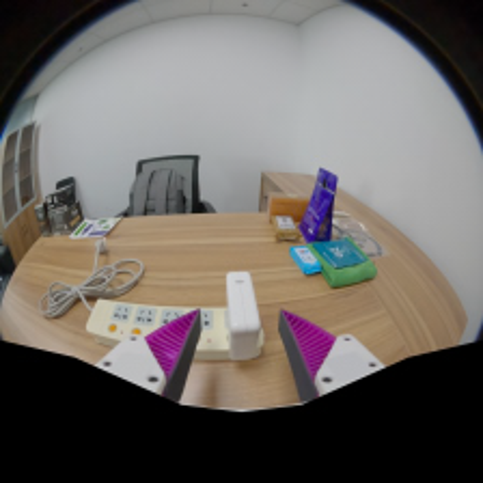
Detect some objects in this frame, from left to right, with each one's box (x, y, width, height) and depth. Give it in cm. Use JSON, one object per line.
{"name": "white power strip", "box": [86, 300, 145, 60], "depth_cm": 20.3}
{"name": "white power adapter", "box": [95, 237, 13, 17], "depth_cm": 37.4}
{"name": "black office chair", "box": [119, 155, 97, 63], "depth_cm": 104.1}
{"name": "gray backpack", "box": [129, 168, 56, 48], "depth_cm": 91.2}
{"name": "white power adapter", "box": [226, 272, 37, 88], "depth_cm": 16.1}
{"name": "wooden cabinet", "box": [259, 172, 56, 39], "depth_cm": 107.8}
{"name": "brown small package", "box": [272, 216, 28, 26], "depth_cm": 48.8}
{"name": "blue small packet", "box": [289, 246, 32, 28], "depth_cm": 39.4}
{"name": "purple snack bag", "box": [300, 168, 39, 76], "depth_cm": 45.3}
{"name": "green packet", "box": [308, 237, 69, 50], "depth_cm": 34.5}
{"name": "blue small packet", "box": [315, 239, 52, 31], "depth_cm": 39.7}
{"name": "clear plastic bag", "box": [332, 211, 56, 48], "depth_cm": 58.3}

